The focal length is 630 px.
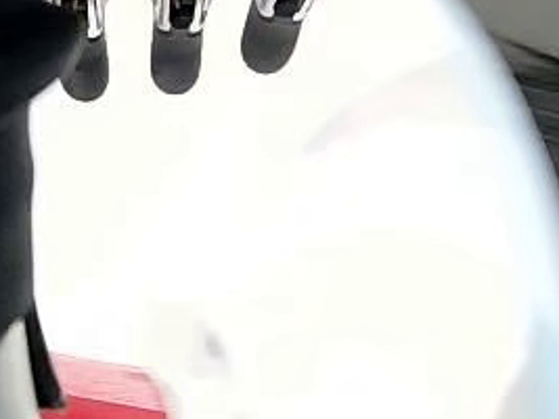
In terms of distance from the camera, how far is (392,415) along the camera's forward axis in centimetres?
13.6

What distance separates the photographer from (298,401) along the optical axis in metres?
0.148

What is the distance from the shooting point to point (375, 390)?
0.462 ft

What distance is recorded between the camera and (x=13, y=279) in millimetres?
67

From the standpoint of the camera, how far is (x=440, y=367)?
13.4 centimetres

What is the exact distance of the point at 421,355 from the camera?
13.8 centimetres

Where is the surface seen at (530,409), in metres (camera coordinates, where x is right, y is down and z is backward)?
(0.041, 0.033, -0.125)

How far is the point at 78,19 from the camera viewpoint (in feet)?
0.203

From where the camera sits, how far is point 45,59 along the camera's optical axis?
0.057 meters

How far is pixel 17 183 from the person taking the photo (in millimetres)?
62

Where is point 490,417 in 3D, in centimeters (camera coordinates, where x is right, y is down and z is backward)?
(3.5, 3.5, -12.5)
